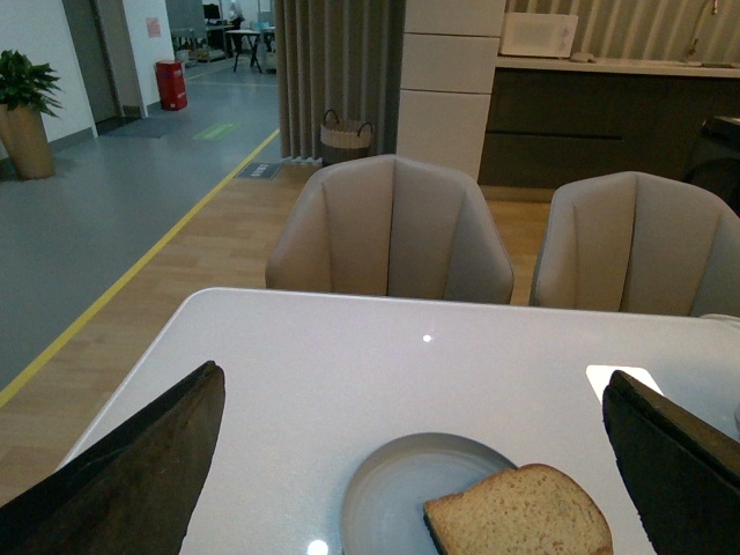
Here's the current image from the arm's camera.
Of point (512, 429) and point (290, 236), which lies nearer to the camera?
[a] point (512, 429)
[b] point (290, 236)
a
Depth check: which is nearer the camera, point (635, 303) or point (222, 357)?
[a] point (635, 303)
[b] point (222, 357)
b
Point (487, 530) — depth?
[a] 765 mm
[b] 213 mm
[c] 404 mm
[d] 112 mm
c
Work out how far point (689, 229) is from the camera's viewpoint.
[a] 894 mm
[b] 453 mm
a
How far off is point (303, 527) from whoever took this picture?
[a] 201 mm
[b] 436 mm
b
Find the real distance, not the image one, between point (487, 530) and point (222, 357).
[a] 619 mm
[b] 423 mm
b
